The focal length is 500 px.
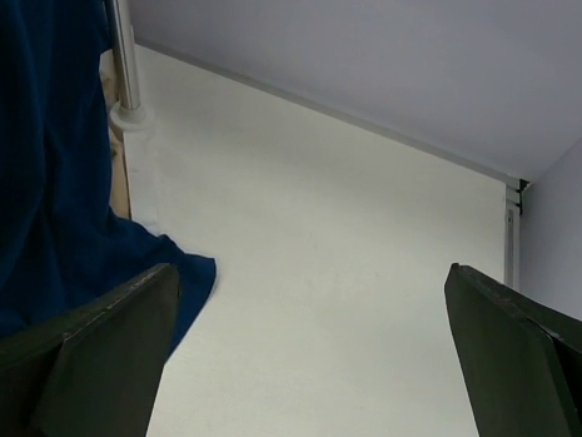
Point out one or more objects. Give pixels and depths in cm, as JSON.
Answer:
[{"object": "shirt", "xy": [1, 133], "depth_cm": 40.5}]

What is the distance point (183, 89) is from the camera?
2.389 feet

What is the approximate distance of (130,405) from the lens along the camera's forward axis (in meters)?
0.116

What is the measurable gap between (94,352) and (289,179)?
59.3cm

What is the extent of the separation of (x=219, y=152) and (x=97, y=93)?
20.8cm

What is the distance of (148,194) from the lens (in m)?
0.604

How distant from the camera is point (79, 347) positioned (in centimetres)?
9.2

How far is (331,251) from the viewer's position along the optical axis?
0.639 metres

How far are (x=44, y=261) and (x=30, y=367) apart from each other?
0.463m

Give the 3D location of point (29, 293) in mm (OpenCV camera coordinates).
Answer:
(-256, 73, 491)

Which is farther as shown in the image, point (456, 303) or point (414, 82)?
point (414, 82)

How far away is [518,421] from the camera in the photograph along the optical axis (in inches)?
3.75

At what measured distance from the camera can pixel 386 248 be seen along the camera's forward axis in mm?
659

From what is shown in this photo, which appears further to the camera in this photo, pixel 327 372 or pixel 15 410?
pixel 327 372

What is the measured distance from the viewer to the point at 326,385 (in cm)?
55.0

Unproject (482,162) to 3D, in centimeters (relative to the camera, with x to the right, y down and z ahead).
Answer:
(31.2, -9.2, 78.8)

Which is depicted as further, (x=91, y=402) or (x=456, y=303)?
(x=456, y=303)

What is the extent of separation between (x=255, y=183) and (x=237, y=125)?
102mm
